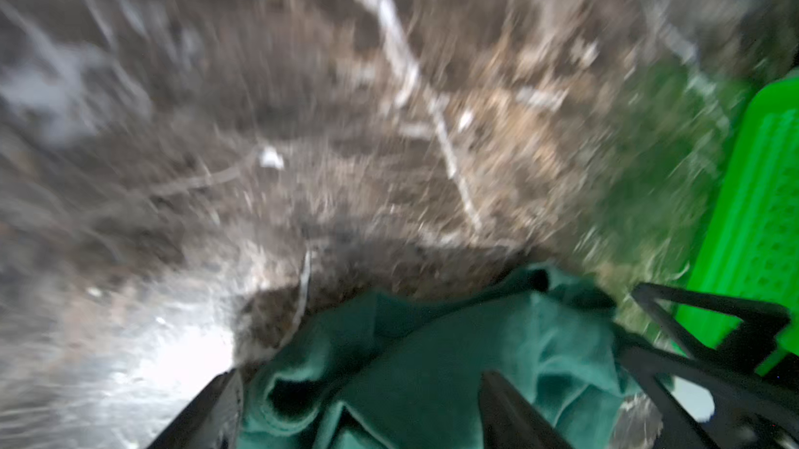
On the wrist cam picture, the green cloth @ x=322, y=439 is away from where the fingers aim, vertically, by 4 cm down.
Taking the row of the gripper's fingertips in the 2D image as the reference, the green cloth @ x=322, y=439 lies below it.
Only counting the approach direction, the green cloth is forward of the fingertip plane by 1 cm.
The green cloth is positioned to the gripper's left.
